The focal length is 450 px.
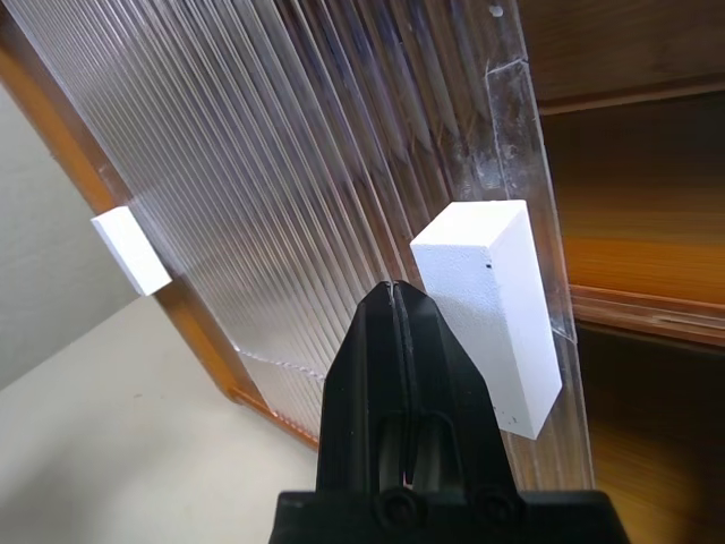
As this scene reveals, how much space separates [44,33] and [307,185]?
0.168 m

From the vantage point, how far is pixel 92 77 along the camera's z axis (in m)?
0.207

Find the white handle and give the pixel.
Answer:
(499, 307)

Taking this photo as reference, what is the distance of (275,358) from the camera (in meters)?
0.252

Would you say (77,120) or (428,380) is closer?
(428,380)

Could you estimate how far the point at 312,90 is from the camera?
0.414 ft

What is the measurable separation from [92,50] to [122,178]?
2.92 inches

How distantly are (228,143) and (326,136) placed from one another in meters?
0.056

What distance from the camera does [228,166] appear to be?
0.180 m

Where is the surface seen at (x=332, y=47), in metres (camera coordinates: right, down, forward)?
(-0.006, -0.056, 0.112)

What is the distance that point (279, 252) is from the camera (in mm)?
189

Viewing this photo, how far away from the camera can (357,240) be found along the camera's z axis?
0.153m

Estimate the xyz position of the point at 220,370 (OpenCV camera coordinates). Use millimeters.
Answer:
(-118, 87, 390)

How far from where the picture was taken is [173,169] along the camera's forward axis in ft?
0.691

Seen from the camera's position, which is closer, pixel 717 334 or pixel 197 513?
pixel 717 334

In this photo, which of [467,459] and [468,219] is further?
[468,219]

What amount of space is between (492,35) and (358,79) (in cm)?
3.8

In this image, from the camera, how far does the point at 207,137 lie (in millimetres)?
178
